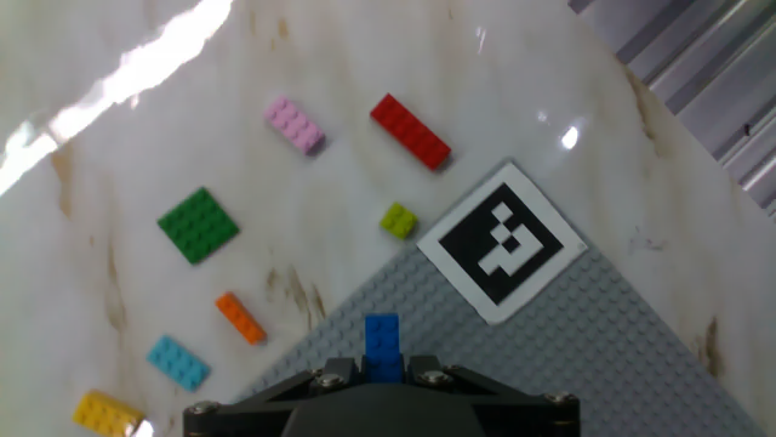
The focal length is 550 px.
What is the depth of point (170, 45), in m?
0.30
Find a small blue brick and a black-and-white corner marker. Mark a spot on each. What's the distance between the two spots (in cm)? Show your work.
Small blue brick: at (171, 358), depth: about 30.0 cm
Black-and-white corner marker: at (502, 243), depth: about 30.7 cm
Gap in the image plane: about 19.3 cm
Depth gap = 30.7 - 30.0 = 0.7 cm
Distance = sqrt(gap in the image plane^2 + depth gap^2) = sqrt(19.3^2 + 0.7^2) = 19.3 cm
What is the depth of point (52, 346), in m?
0.30
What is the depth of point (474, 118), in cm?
30.9
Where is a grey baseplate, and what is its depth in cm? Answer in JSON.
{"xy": [586, 344], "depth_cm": 31.1}
